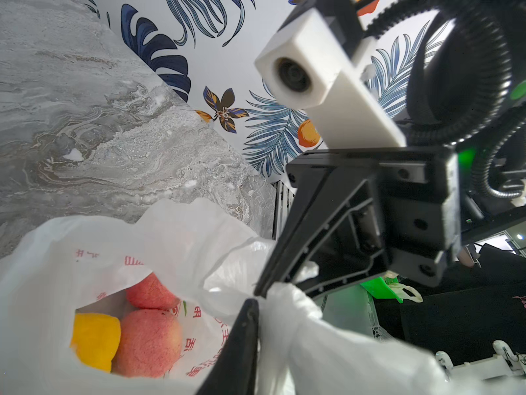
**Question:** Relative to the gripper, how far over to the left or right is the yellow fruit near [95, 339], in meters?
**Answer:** 0.181 m to the left

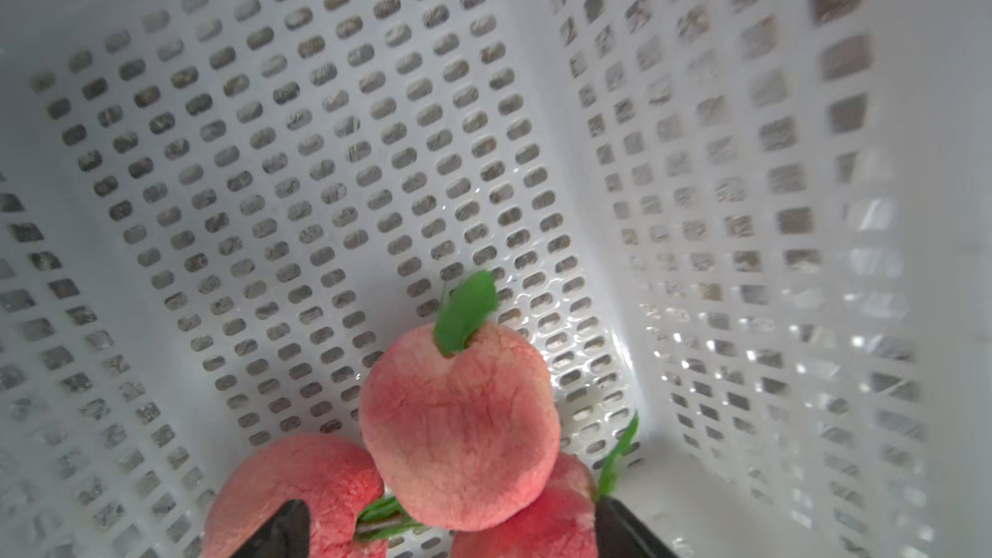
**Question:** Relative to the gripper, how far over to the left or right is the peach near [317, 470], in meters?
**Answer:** 0.049 m to the left

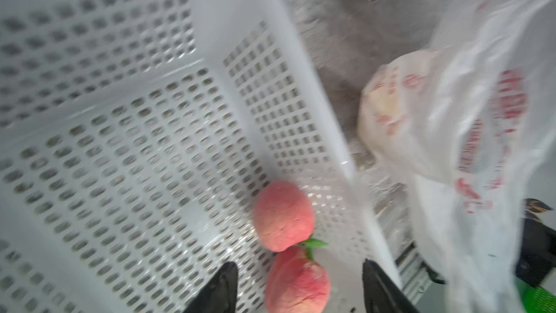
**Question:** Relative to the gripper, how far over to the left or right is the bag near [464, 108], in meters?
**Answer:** 0.119 m to the right

